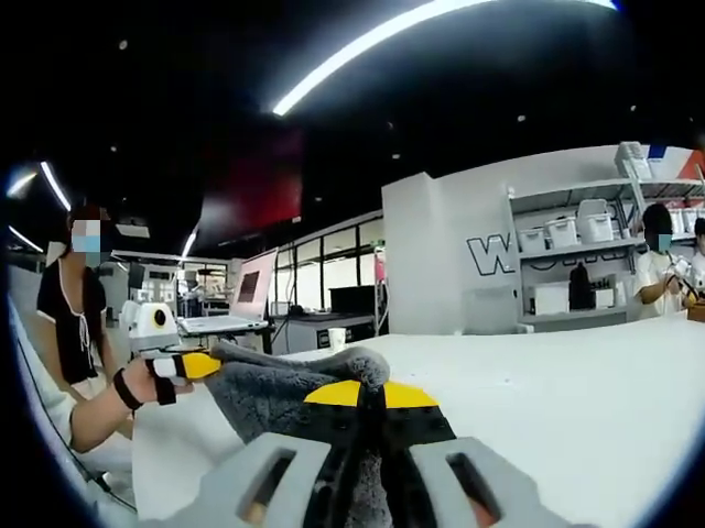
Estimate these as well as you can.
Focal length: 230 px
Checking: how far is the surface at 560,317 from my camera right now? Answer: 1.38 m.
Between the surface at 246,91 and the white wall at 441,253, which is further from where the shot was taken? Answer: The white wall at 441,253.
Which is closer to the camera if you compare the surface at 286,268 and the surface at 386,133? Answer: The surface at 386,133.
